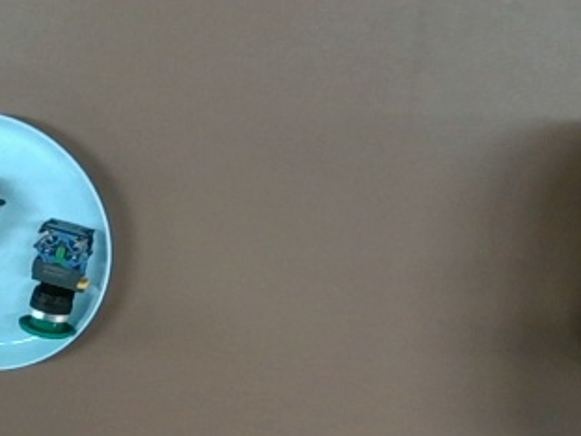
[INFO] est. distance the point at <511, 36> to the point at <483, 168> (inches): 3
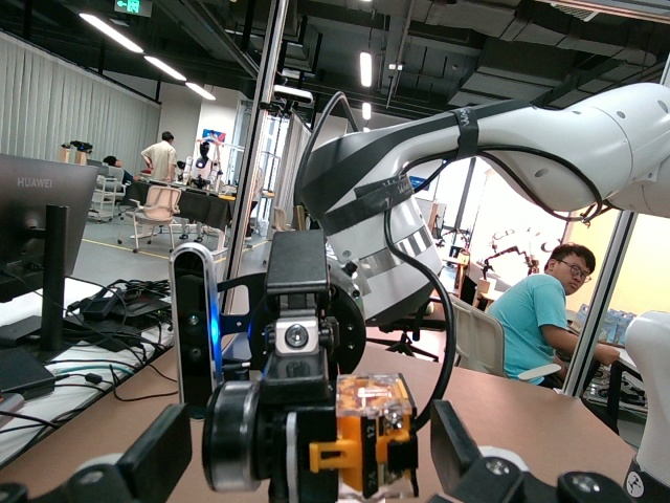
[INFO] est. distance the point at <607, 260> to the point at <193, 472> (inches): 56
